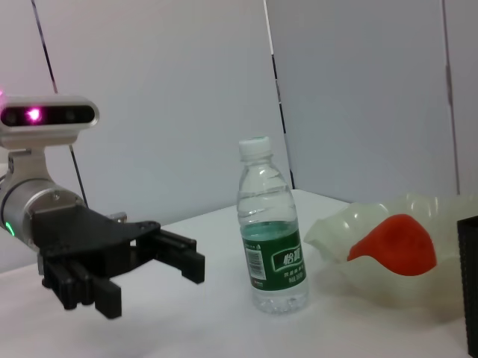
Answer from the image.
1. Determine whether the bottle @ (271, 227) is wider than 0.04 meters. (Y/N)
Y
